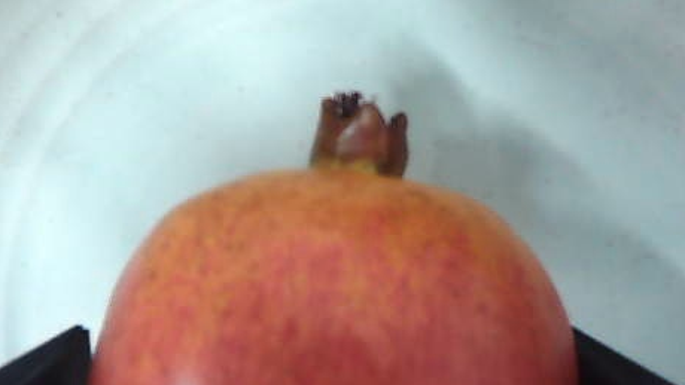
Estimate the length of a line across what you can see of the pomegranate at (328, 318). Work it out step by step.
Real size ≈ 6.5 cm
Edges: (106, 318), (566, 318)
Size in pixels = 566 − 106 = 460 px
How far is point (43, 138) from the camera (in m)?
0.15
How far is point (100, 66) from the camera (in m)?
0.15
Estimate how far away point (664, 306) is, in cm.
13.6
